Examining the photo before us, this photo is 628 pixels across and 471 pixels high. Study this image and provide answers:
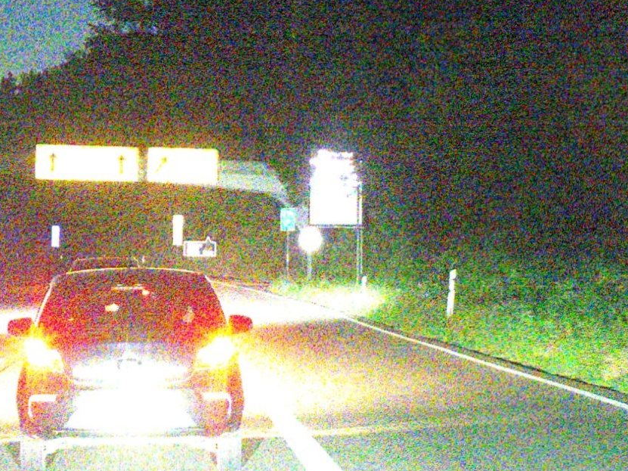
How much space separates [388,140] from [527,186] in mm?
15974

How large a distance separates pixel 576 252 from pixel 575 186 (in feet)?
10.5

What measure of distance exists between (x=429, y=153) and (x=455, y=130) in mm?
932

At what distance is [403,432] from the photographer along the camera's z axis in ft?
74.4

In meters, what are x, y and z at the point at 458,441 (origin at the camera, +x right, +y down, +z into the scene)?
(1.20, 1.69, 21.57)

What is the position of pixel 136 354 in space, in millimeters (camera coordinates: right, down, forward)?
(-1185, 788, 17229)

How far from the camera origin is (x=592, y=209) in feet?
181

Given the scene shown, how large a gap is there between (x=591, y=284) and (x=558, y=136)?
11344 mm

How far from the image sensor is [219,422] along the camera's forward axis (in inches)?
678

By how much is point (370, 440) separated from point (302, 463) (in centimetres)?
230

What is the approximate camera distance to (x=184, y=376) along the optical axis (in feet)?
56.4

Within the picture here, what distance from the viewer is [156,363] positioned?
17273 millimetres

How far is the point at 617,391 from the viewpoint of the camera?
93.2 feet

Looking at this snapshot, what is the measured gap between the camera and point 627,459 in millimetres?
19573

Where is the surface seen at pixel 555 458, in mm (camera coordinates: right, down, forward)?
(1842, 1686, 19802)

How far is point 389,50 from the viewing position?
7688 centimetres

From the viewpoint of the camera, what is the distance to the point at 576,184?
56149mm
